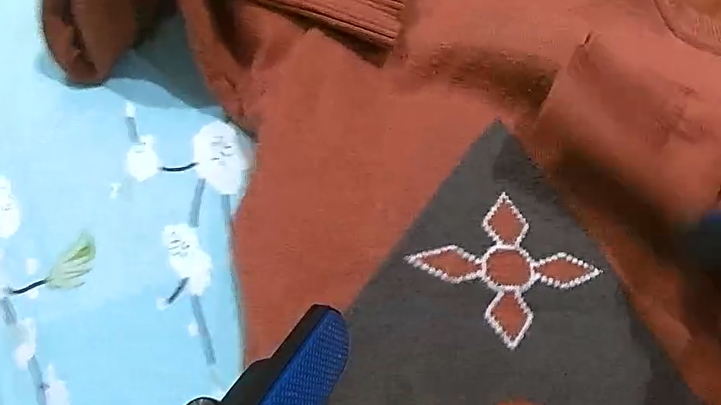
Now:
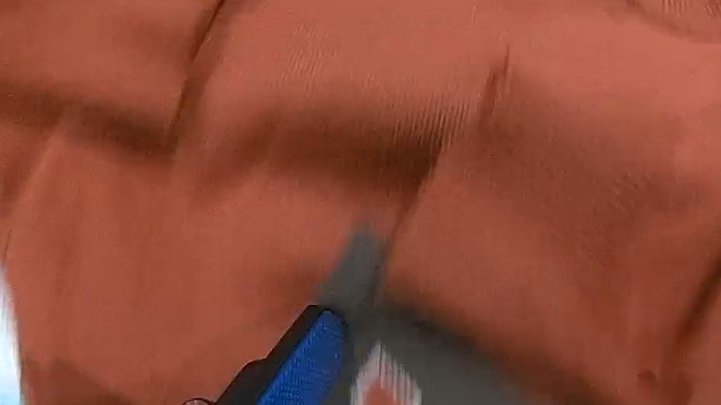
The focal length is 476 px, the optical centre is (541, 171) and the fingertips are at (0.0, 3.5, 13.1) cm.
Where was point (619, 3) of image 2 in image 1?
[661, 25]
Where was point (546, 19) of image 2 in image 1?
[612, 25]
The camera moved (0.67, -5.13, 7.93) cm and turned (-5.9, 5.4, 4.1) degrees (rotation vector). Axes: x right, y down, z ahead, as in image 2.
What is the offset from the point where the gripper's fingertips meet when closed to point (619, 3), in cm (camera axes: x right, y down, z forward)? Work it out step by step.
Match in image 1: (661, 25)
Lens distortion: too large to triangulate
Depth ~ 18.9 cm
Right of the camera ~ 3.3 cm
Down from the camera ~ -7.1 cm
Offset = (right, down, depth) - fingertips = (3.3, -7.1, 18.9) - (0.0, 3.5, 13.1) = (3.3, -10.6, 5.8) cm
Between the fingers? no
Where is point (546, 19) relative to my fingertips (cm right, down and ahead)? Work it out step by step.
Match in image 1: (612, 25)
Lens distortion: too large to triangulate
Depth ~ 15.2 cm
Right of the camera ~ 0.2 cm
Down from the camera ~ -5.0 cm
Offset = (right, down, depth) - fingertips = (0.2, -5.0, 15.2) - (0.0, 3.5, 13.1) = (0.2, -8.5, 2.1) cm
Between the fingers? no
